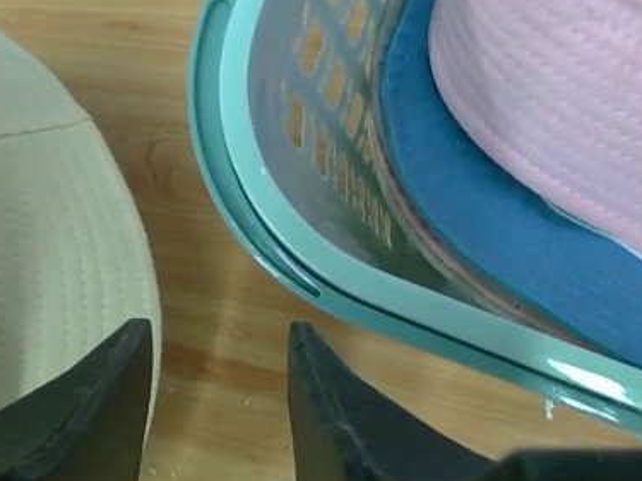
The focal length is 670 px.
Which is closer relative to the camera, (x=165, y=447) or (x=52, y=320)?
(x=52, y=320)

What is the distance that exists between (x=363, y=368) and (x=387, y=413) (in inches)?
8.47

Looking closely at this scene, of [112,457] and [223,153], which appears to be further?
[223,153]

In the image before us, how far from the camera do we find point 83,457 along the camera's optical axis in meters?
0.084

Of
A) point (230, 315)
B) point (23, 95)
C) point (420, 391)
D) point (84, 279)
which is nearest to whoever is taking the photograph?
point (84, 279)

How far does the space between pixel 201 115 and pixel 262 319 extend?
182 mm

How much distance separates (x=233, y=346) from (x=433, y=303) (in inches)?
7.70

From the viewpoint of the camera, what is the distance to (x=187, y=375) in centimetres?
32.4

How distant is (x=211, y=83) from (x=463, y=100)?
0.093 m

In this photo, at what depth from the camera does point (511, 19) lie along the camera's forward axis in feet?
0.629

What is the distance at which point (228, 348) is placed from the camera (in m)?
0.323

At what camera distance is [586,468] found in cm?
3.4

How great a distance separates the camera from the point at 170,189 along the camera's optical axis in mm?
349

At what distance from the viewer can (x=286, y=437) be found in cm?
30.7

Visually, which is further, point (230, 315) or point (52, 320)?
point (230, 315)

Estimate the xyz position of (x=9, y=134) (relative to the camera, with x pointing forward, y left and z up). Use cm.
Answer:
(21.5, 10.5, 3.6)

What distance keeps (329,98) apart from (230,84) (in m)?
0.060

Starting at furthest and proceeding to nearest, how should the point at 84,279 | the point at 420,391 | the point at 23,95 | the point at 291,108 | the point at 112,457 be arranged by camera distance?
the point at 420,391 → the point at 23,95 → the point at 84,279 → the point at 291,108 → the point at 112,457

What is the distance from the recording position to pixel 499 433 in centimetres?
28.9

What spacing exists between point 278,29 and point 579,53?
82 millimetres

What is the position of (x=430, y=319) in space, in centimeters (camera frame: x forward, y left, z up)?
(14.2, -2.2, -1.6)

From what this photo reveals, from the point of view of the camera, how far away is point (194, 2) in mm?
371

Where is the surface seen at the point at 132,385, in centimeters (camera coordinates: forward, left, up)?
(12.0, 3.5, -2.7)
